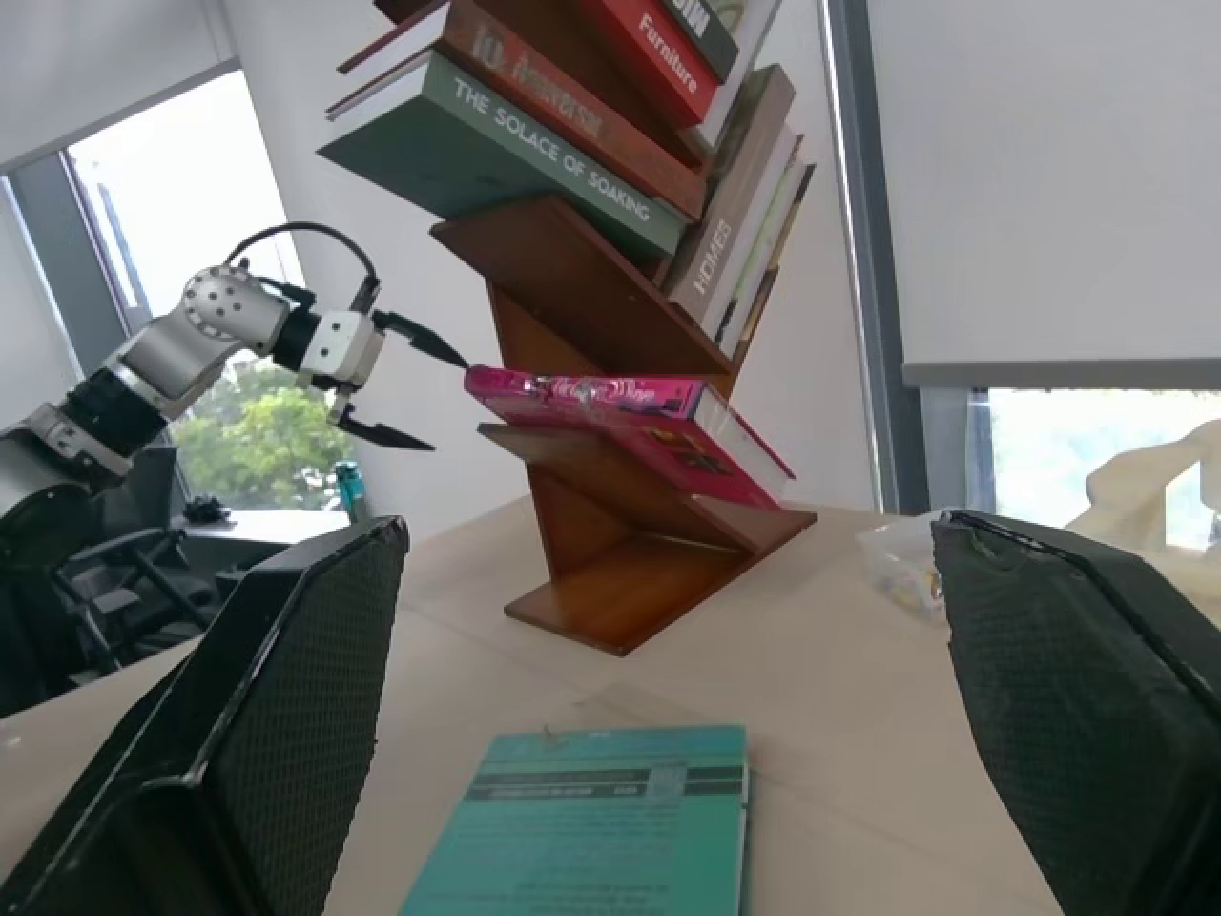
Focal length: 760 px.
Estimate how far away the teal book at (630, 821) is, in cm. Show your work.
True span: about 16.3 cm
Endpoints: (449, 821), (745, 821)
Apparent span = 745 - 449 = 296 px
Depth = focal length * true span / apparent span = 760 * 16.3 / 296 = 41.9 cm
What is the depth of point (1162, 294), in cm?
70.5
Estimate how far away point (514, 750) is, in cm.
46.8
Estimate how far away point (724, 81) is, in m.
0.580
